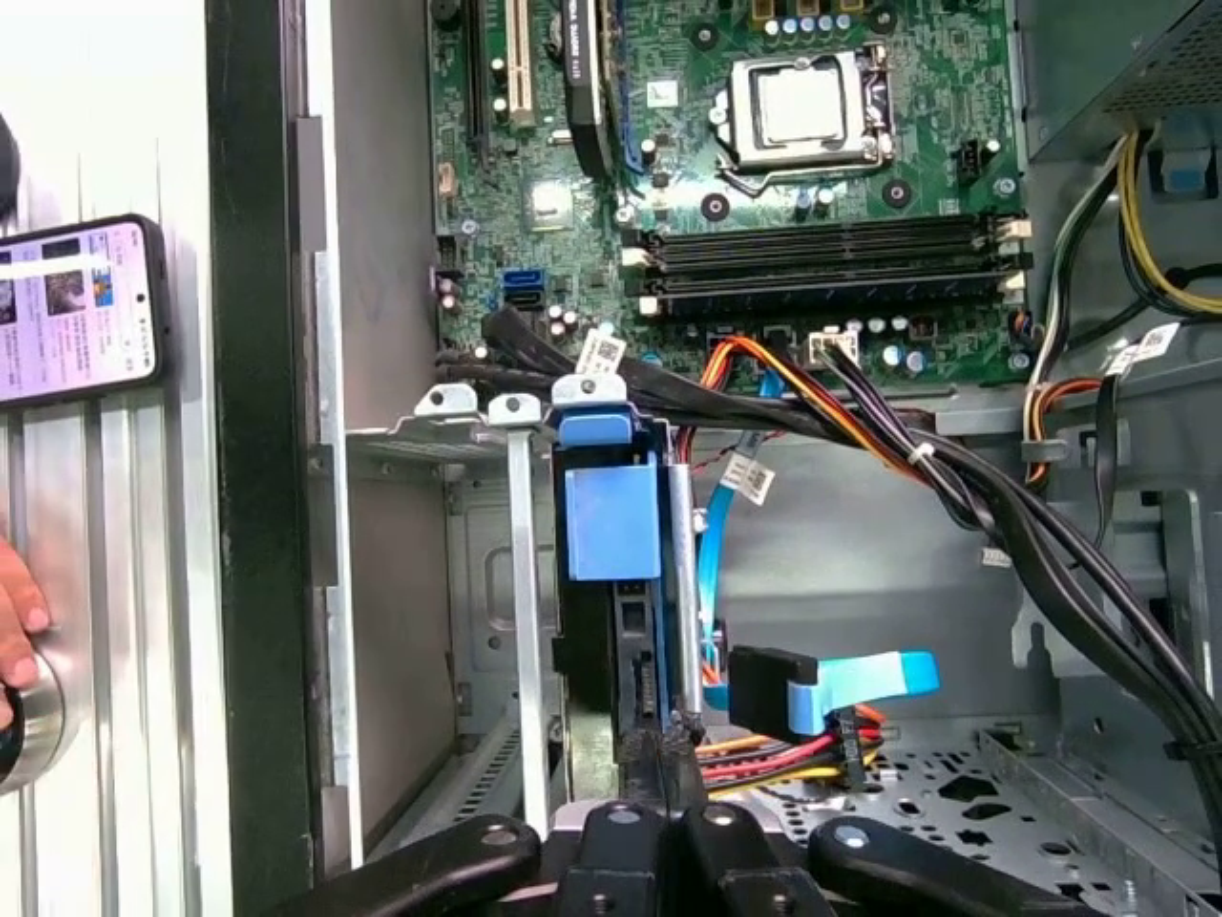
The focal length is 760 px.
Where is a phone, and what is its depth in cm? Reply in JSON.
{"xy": [83, 287], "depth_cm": 34.2}
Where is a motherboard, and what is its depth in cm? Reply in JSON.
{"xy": [673, 176], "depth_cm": 31.7}
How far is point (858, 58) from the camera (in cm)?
31.2
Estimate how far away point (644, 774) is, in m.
0.152
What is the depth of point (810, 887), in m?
0.090
